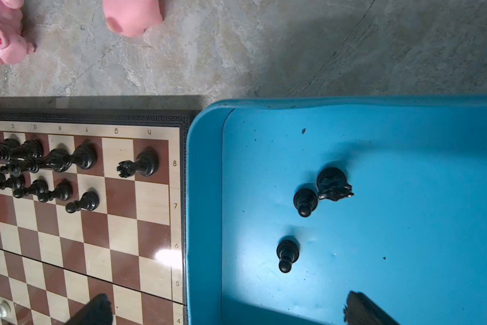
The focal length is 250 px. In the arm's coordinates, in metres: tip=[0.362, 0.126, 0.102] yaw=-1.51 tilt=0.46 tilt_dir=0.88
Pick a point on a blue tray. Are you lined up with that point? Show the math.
Blue tray: at (435, 236)
Spot straight below the gripper: (267, 221)
Error right in the image ~ 0.100 m
Error up in the image ~ 0.005 m, ignoring height (the point only appears below the landing spot because of the viewpoint)
Image right, in the arm's axes = (cos(yaw), sin(yaw)) = (cos(-1.51), sin(-1.51)) = (0.061, -0.998)
Image up, in the arm's axes = (-sin(yaw), cos(yaw)) = (0.998, 0.061)
Move = error right * image right + error up * image up = 0.100 * (0.061, -0.998) + 0.005 * (0.998, 0.061) = (0.011, -0.099) m
Target = tip + move = (0.362, 0.126) + (0.011, -0.099) = (0.373, 0.027) m
Length of the move = sqrt(0.011**2 + (-0.099)**2) = 0.100 m
Lined up (within 0.02 m)? 0.100 >= 0.02, so no
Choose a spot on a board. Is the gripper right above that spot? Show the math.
Board: at (94, 250)
Spot straight below the gripper: (267, 221)
Error right in the image ~ -0.155 m
Error up in the image ~ -0.041 m
Image right, in the arm's axes = (cos(yaw), sin(yaw)) = (cos(-1.51), sin(-1.51)) = (0.061, -0.998)
Image up, in the arm's axes = (-sin(yaw), cos(yaw)) = (0.998, 0.061)
Move = error right * image right + error up * image up = -0.155 * (0.061, -0.998) + (-0.041) * (0.998, 0.061) = (-0.050, 0.152) m
Target = tip + move = (0.362, 0.126) + (-0.050, 0.152) = (0.312, 0.278) m
Length of the move = sqrt((-0.050)**2 + 0.152**2) = 0.160 m
Lined up (within 0.02 m)? 0.160 >= 0.02, so no
